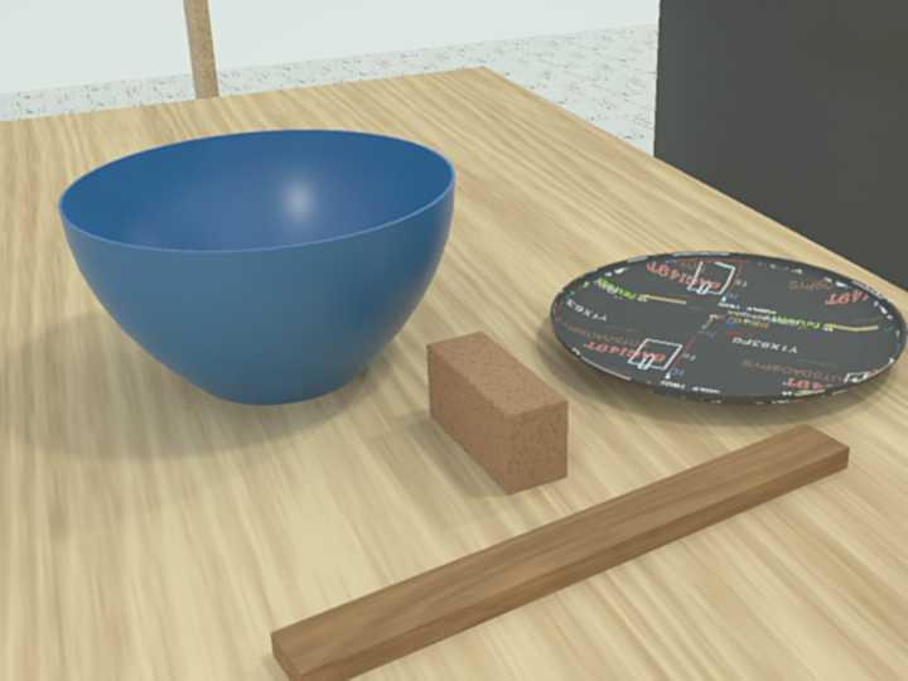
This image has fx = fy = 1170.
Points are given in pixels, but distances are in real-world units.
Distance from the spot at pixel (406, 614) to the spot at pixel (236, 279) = 14.8 centimeters
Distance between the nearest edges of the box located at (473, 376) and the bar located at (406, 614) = 3.2 centimeters
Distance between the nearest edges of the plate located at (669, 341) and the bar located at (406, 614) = 1.6 centimeters
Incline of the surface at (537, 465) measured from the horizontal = 90 degrees
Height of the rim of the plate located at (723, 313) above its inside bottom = 1.1 centimeters
